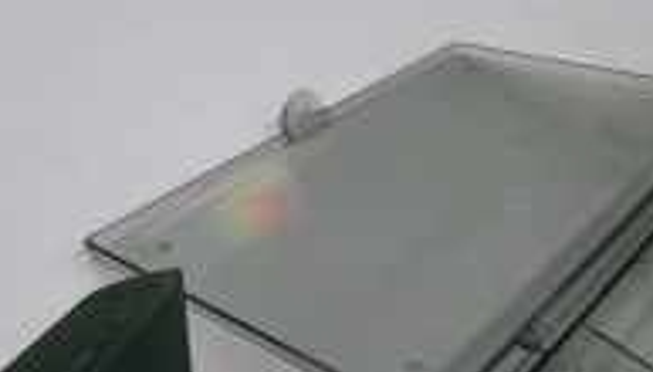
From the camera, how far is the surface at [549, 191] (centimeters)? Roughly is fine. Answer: 26cm
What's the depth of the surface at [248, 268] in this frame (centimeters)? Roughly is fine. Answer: 22cm
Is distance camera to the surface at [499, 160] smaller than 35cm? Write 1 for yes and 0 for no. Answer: 1
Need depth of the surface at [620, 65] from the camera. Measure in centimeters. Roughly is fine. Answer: 33cm
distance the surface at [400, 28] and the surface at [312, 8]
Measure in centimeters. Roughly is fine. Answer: 4cm
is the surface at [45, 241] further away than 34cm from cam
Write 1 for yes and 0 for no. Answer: 0
